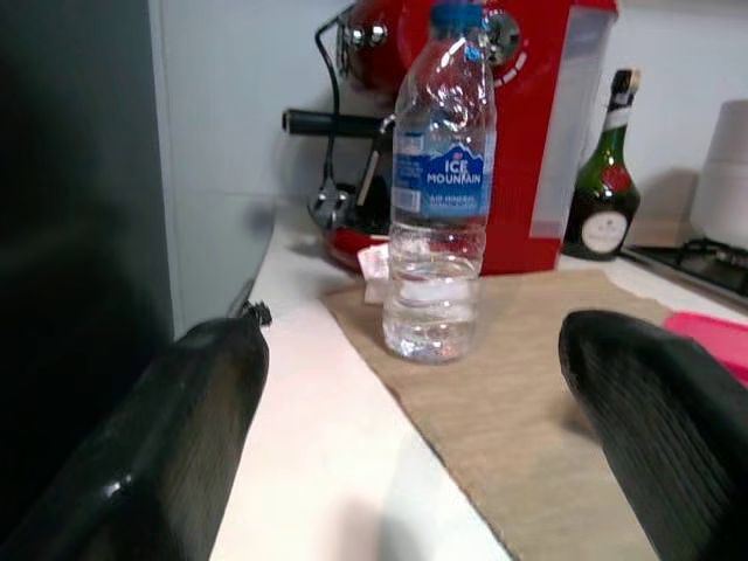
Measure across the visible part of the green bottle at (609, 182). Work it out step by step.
Physical size ≈ 24.1 cm
Opposite edges: (593, 259), (633, 69)
Apparent size = √((633 - 593)² + (259 - 69)²) = 194 px
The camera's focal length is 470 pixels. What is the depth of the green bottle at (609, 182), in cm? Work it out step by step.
Depth = focal length × physical size / apparent size = 470 × 24.1 / 194 = 58.4 cm
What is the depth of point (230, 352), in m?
0.078
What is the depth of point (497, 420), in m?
0.256
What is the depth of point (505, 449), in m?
0.232
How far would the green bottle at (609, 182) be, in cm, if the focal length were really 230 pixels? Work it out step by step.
Depth = focal length × physical size / apparent size = 230 × 24.1 / 194 = 28.6 cm
